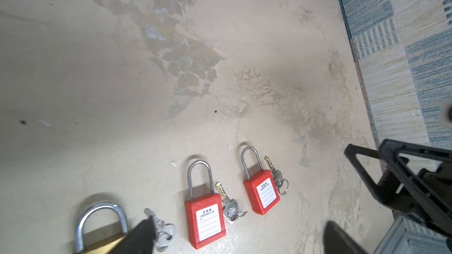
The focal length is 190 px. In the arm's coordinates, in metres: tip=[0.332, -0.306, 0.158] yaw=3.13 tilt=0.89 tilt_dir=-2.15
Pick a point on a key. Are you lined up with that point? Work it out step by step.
Key: pixel (232, 213)
Where the gripper would land if lowered vertically: (163, 202)
Gap right in the image ≈ 0.088 m
Gap up in the image ≈ -0.019 m
Image right, in the arm's axes = (cos(yaw), sin(yaw)) = (cos(3.13), sin(3.13)) = (-1.000, 0.012)
Image up, in the arm's axes = (-sin(yaw), cos(yaw)) = (-0.012, -1.000)
Move = gap right × image right + gap up × image up = 0.088 × (-1.000, 0.012) + (-0.019) × (-0.012, -1.000) = (-0.088, 0.020) m
Target = tip + move = (0.332, -0.306) + (-0.088, 0.020) = (0.244, -0.286) m
Distance to move = √((-0.088)² + 0.020²) = 0.090 m
Lined up (within 0.02 m)? 0.090 ≥ 0.02, so no
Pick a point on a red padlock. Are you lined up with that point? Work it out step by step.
Red padlock: pixel (203, 208)
Where the gripper would land if lowered vertically: (163, 202)
Gap right in the image ≈ 0.039 m
Gap up in the image ≈ -0.008 m
Image right, in the arm's axes = (cos(yaw), sin(yaw)) = (cos(3.13), sin(3.13)) = (-1.000, 0.012)
Image up, in the arm's axes = (-sin(yaw), cos(yaw)) = (-0.012, -1.000)
Move = gap right × image right + gap up × image up = 0.039 × (-1.000, 0.012) + (-0.008) × (-0.012, -1.000) = (-0.039, 0.008) m
Target = tip + move = (0.332, -0.306) + (-0.039, 0.008) = (0.293, -0.298) m
Distance to move = √((-0.039)² + 0.008²) = 0.040 m
Lined up (within 0.02 m)? 0.040 ≥ 0.02, so no
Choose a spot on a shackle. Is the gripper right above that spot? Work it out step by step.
Shackle: pixel (103, 205)
Where the gripper would land if lowered vertically: (163, 202)
Gap right in the image ≈ -0.055 m
Gap up in the image ≈ 0.002 m
Image right, in the arm's axes = (cos(yaw), sin(yaw)) = (cos(3.13), sin(3.13)) = (-1.000, 0.012)
Image up, in the arm's axes = (-sin(yaw), cos(yaw)) = (-0.012, -1.000)
Move = gap right × image right + gap up × image up = -0.055 × (-1.000, 0.012) + 0.002 × (-0.012, -1.000) = (0.055, -0.003) m
Target = tip + move = (0.332, -0.306) + (0.055, -0.003) = (0.387, -0.309) m
Distance to move = √(0.055² + (-0.003)²) = 0.055 m
Lined up (within 0.02 m)? 0.055 ≥ 0.02, so no
